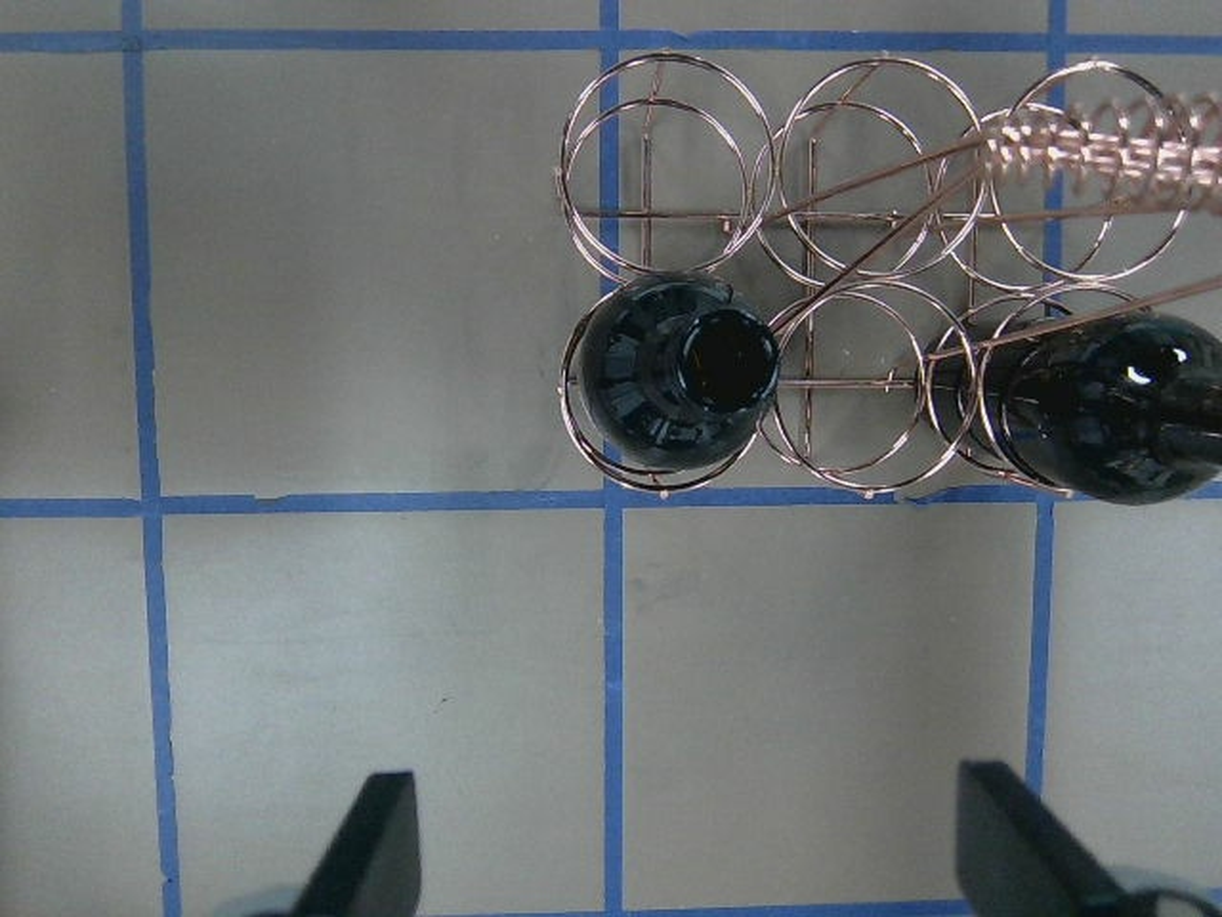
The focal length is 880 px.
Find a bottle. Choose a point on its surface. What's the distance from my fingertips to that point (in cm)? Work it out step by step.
Where the fingertips would meet: pixel (681, 785), depth ~ 16.0 cm
Bottle: pixel (680, 363), depth ~ 21.8 cm
Forward = object depth - fingertip depth = 21.8 - 16.0 = 5.8 cm
Right of the fingertips ~ 0.4 cm
Down from the fingertips ~ -8.2 cm
Distance = sqrt(forward**2 + right**2 + down**2) = sqrt(5.8**2 + 0.4**2 + (-8.2)**2) = 10.1 cm
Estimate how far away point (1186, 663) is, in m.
0.50
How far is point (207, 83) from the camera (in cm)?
44.9
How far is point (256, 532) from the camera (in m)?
0.47
